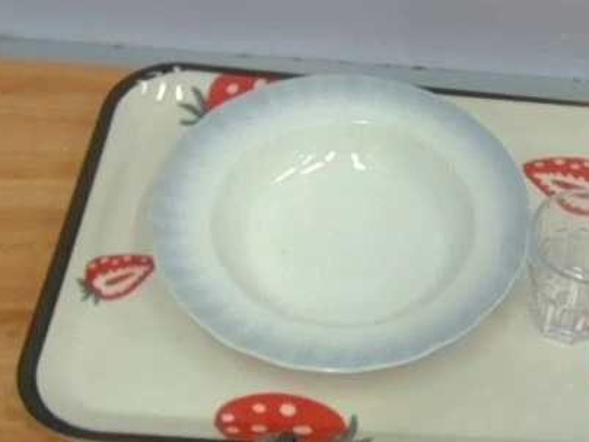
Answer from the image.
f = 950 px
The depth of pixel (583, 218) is 575mm.
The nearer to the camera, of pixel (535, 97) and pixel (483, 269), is pixel (483, 269).
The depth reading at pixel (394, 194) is 576mm.
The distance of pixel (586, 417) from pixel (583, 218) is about 140mm.
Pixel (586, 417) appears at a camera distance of 491mm.
